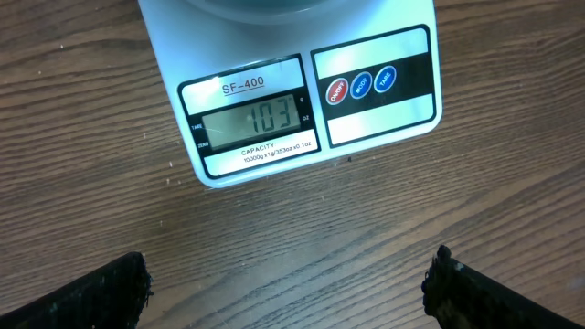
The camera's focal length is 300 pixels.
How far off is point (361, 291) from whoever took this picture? Approx. 211 mm.
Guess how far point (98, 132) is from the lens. Approx. 175 mm.
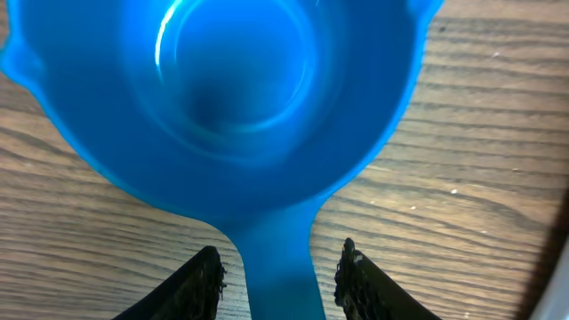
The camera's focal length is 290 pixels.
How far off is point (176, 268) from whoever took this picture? Approx. 121 mm.
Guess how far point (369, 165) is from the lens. Approx. 120 mm.
